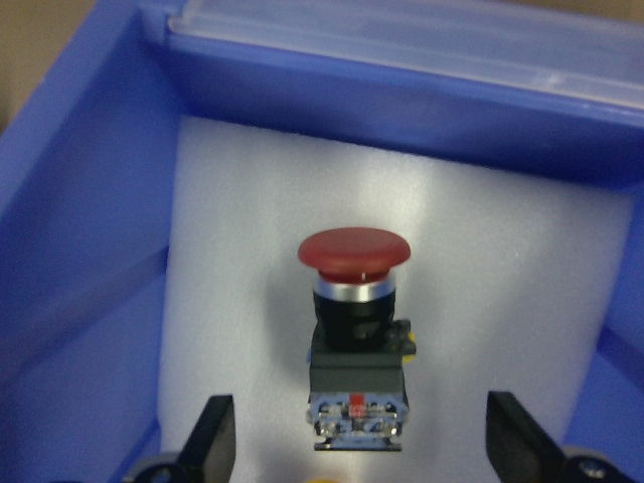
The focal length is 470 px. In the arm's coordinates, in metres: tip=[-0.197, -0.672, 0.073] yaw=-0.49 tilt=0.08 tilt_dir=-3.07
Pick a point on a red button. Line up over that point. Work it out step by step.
Red button: pixel (354, 303)
Spot straight below the gripper: (358, 407)
Error right in the image ~ -0.001 m
Error up in the image ~ 0.037 m
Image right, in the arm's axes = (cos(yaw), sin(yaw)) = (cos(-0.49), sin(-0.49)) = (0.882, -0.471)
Image up, in the arm's axes = (-sin(yaw), cos(yaw)) = (0.471, 0.882)
Move = error right * image right + error up * image up = -0.001 * (0.882, -0.471) + 0.037 * (0.471, 0.882) = (0.017, 0.033) m
New position = tip + move = (-0.197, -0.672) + (0.017, 0.033) = (-0.180, -0.639) m
Distance to move = sqrt(0.017**2 + 0.033**2) = 0.037 m
Lined up already (within 0.02 m)? 0.037 >= 0.02, so no
